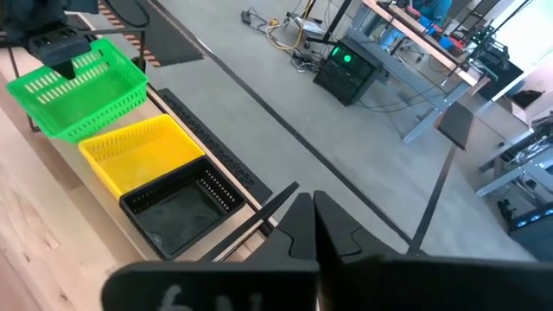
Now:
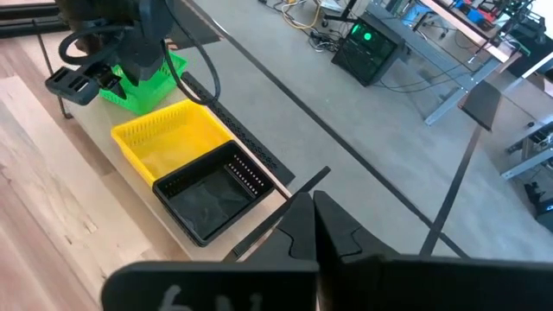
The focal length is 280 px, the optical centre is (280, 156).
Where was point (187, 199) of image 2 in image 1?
[155, 215]
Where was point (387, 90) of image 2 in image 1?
[367, 109]
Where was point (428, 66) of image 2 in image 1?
[405, 88]
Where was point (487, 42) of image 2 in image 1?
[457, 67]
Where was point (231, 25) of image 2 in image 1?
[215, 44]
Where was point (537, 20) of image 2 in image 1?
[501, 48]
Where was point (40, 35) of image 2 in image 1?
[12, 48]
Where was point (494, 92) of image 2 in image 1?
[467, 113]
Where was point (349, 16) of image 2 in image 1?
[330, 39]
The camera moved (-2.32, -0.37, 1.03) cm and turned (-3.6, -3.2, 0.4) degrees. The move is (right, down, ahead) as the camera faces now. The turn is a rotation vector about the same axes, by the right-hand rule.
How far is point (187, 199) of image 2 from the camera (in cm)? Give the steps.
Same point in image 1: (155, 215)
Lens distortion: small
With the camera's turn undone = (155, 215) rotated by (3.6, 3.2, -0.4) degrees = (175, 197)
Shift in x = 175 - 187 = -12 px
Pixels from centre = 175 - 280 = -105 px
Depth = (focal length * move right - pixels from centre * move ahead) / shift = (280 * (-2.32) - (-105) * 1.03) / (-12) = (-649.6 - (-108.15)) / (-12) = -541.45 / (-12) = 45.1 cm
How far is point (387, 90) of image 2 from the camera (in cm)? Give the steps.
Same point in image 1: (367, 109)
Lens distortion: small
With the camera's turn undone = (367, 109) rotated by (3.6, 3.2, -0.4) degrees = (385, 89)
Shift in x = 385 - 387 = -2 px, too small to triangulate
Depth by eye ≈ 291.1 cm
